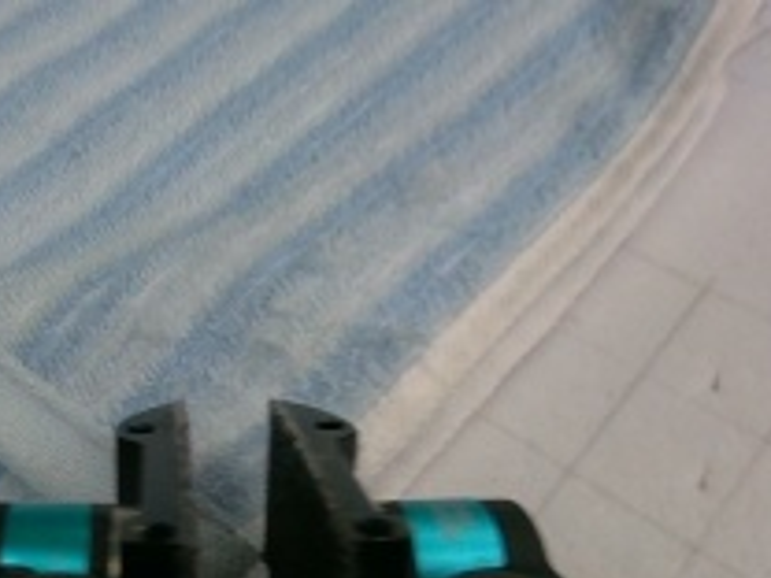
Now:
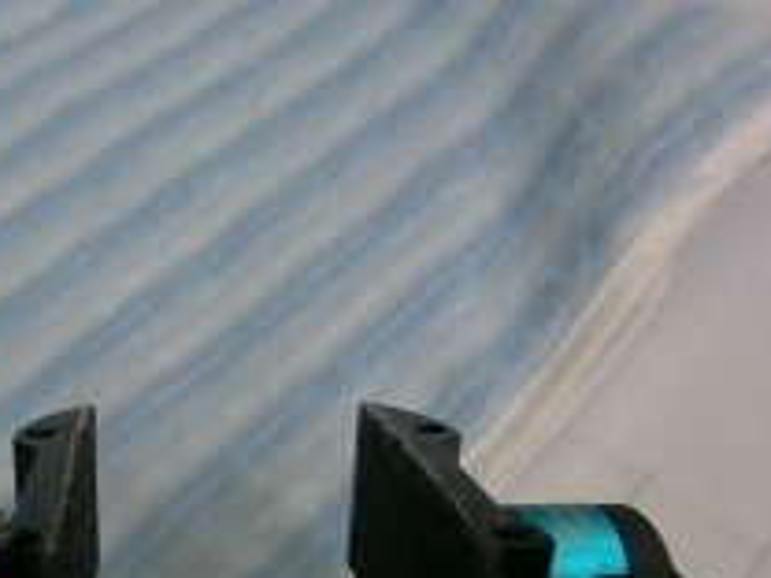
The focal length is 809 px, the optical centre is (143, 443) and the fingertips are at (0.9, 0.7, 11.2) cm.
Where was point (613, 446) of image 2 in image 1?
[672, 260]
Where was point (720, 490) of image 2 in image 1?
out of view
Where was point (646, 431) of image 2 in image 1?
[704, 246]
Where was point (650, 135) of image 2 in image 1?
out of view
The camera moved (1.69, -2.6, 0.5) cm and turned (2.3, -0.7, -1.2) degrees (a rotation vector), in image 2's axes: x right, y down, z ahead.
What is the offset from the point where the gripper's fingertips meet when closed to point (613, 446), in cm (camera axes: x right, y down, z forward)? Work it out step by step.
In image 1: (672, 260)
Lens distortion: small
Corrected for the turn = (672, 260) rotated by (-2.3, 0.7, 1.2) degrees = (685, 304)
Shift in y = 304 - 446 = -142 px
Pixels from centre = 304 - 443 = -139 px
Depth = (focal length * move down - pixels from centre * move ahead) / shift = (809 * (-2.6) - (-139) * 0.5) / (-142) = (-2103.4 - (-69.5)) / (-142) = -2033.9 / (-142) = 14.3 cm
Right of the camera = (x - centre x) * depth / focal length = (613 - 143) * 14.3 / 809 = 8.3 cm
Down from the camera = (y - centre y) * depth / focal length = (446 - 443) * 14.3 / 809 = 0.1 cm
From the fingertips = (right, down, depth) - fingertips = (8.3, 0.1, 14.3) - (0.9, 0.7, 11.2) = (7.4, -0.6, 3.1) cm
Between the fingers? no
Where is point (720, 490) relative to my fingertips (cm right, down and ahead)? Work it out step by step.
In image 1: out of view, so can't triangulate
Estimated depth: about 13.4 cm
Right of the camera = (x - centre x) * depth / focal length = (720 - 143) * 13.4 / 809 = 9.6 cm
Down from the camera = (y - centre y) * depth / focal length = (490 - 443) * 13.4 / 809 = 0.8 cm
From the fingertips = (right, down, depth) - fingertips = (9.6, 0.8, 13.4) - (0.9, 0.7, 11.2) = (8.7, 0.1, 2.2) cm
Between the fingers? no
